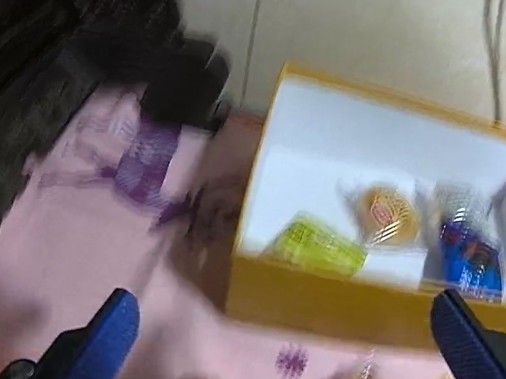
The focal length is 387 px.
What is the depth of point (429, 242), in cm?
39.6
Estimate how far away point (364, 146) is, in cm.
43.4
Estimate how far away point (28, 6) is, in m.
0.289
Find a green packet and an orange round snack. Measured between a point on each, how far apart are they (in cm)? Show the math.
Green packet: at (320, 246), depth ≈ 36.8 cm
Orange round snack: at (387, 213), depth ≈ 38.9 cm
Difference in the image plane ≈ 7.8 cm
Depth difference = 38.9 - 36.8 = 2.1 cm
Straight-line distance = √(difference in the image plane² + depth difference²) = √(7.8² + 2.1²) = 8.1 cm
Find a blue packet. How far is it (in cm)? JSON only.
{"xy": [470, 262], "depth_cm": 35.4}
